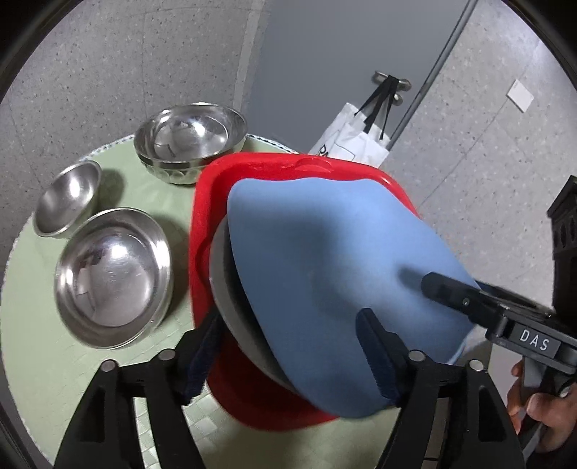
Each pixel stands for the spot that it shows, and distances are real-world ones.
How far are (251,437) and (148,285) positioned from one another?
177mm

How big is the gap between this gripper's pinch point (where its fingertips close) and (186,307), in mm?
120

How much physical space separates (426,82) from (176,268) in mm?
896

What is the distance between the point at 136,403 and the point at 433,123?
0.981 meters

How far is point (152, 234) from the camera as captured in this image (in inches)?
7.78

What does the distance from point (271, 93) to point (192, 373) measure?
4.022 ft

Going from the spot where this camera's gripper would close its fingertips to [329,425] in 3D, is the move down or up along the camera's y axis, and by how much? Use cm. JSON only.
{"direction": "down", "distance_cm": 14.4}

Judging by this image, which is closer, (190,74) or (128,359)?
(128,359)

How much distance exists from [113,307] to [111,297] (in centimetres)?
1.2

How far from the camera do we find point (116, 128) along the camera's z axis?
0.542 metres

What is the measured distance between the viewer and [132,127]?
1.982 feet

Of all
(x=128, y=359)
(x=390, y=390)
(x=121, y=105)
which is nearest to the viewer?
(x=390, y=390)

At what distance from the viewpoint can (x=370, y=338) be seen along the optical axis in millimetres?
88

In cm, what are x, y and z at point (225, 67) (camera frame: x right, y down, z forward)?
(-29.3, -79.2, 73.3)

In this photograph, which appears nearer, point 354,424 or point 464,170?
point 354,424

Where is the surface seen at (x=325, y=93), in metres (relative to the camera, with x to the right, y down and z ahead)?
(0.151, -0.668, 0.812)

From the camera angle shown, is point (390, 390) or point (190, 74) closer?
point (390, 390)

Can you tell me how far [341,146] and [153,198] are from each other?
84.6 cm

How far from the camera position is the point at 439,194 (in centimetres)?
70.9

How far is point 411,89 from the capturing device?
57.6 centimetres

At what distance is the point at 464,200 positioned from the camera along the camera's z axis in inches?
25.28

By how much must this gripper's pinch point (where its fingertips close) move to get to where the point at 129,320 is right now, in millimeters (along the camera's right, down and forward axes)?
(-159, 38, 40)

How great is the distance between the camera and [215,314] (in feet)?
0.325

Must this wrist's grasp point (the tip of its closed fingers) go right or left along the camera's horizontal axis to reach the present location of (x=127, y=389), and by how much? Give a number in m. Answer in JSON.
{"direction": "left", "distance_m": 0.058}

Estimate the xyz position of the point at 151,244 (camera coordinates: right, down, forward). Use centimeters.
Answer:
(-14.3, -0.2, 19.8)

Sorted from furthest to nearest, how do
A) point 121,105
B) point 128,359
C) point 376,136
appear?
point 376,136, point 121,105, point 128,359

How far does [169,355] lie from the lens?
67 millimetres
